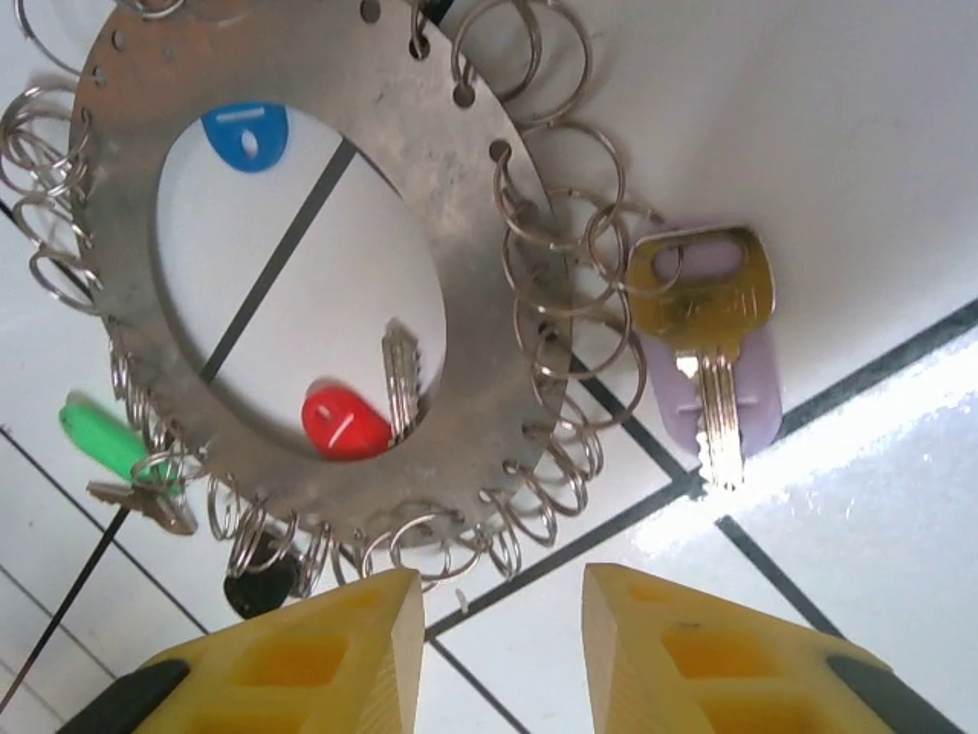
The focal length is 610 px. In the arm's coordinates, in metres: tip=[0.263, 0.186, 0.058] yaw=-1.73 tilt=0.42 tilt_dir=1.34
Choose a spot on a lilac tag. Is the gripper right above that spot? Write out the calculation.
Lilac tag: pixel (760, 399)
Where the gripper would land: (588, 446)
Error right in the picture ≈ 0.033 m
Error up in the picture ≈ 0.017 m
Picture right, in the arm's axes = (cos(yaw), sin(yaw)) = (cos(-1.73), sin(-1.73)) = (-0.159, -0.987)
Picture up, in the arm's axes = (-sin(yaw), cos(yaw)) = (0.987, -0.159)
Move = error right × picture right + error up × picture up = 0.033 × (-0.159, -0.987) + 0.017 × (0.987, -0.159) = (0.012, -0.035) m
New position = tip + move = (0.263, 0.186) + (0.012, -0.035) = (0.275, 0.151) m
Distance to move = √(0.012² + (-0.035)²) = 0.037 m
Lined up (within 0.02 m)? 0.037 ≥ 0.02, so no
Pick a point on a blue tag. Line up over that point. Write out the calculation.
Blue tag: pixel (246, 135)
Where the gripper would land: (588, 446)
Error right in the picture ≈ -0.078 m
Error up in the picture ≈ 0.063 m
Picture right, in the arm's axes = (cos(yaw), sin(yaw)) = (cos(-1.73), sin(-1.73)) = (-0.159, -0.987)
Picture up, in the arm's axes = (-sin(yaw), cos(yaw)) = (0.987, -0.159)
Move = error right × picture right + error up × picture up = -0.078 × (-0.159, -0.987) + 0.063 × (0.987, -0.159) = (0.075, 0.067) m
New position = tip + move = (0.263, 0.186) + (0.075, 0.067) = (0.338, 0.253) m
Distance to move = √(0.075² + 0.067²) = 0.101 m
Lined up before the move (within 0.02 m)? 0.101 ≥ 0.02, so no
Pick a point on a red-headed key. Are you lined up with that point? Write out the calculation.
Red-headed key: pixel (340, 424)
Where the gripper would land: (588, 446)
Error right in the picture ≈ -0.064 m
Error up in the picture ≈ -0.006 m (as if seen from straight overhead; perspective puts the point's pixel above the landing spot)
Picture right, in the arm's axes = (cos(yaw), sin(yaw)) = (cos(-1.73), sin(-1.73)) = (-0.159, -0.987)
Picture up, in the arm's axes = (-sin(yaw), cos(yaw)) = (0.987, -0.159)
Move = error right × picture right + error up × picture up = -0.064 × (-0.159, -0.987) + (-0.006) × (0.987, -0.159) = (0.004, 0.064) m
New position = tip + move = (0.263, 0.186) + (0.004, 0.064) = (0.267, 0.250) m
Distance to move = √(0.004² + 0.064²) = 0.064 m
Lined up (within 0.02 m)? 0.064 ≥ 0.02, so no
